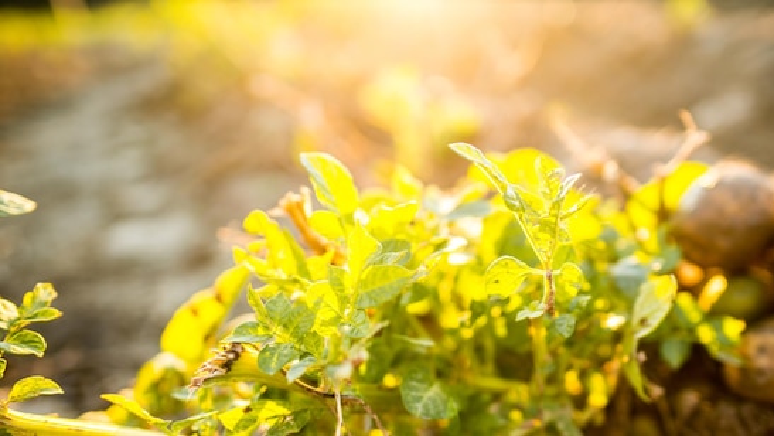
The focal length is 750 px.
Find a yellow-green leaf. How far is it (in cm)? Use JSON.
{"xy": [203, 316], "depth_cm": 42.1}
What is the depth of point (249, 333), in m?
0.311
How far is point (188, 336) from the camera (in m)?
0.422
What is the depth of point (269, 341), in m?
0.313
